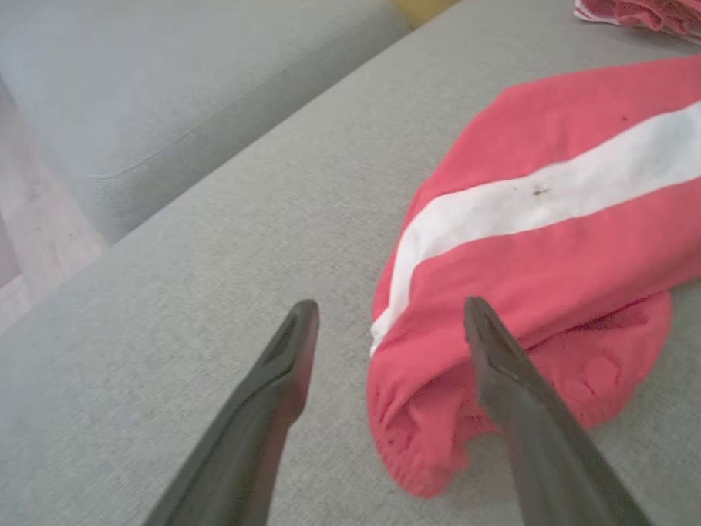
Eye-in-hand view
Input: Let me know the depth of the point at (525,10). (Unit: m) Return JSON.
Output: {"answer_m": 0.381}
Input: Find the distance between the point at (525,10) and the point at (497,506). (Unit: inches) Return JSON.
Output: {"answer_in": 17.9}
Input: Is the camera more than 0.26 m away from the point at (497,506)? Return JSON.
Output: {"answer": false}
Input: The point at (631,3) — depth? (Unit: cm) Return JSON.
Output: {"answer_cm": 28.6}
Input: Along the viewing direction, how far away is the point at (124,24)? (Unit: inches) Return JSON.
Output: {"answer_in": 28.6}
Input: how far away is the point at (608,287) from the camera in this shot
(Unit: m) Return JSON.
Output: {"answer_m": 0.131}
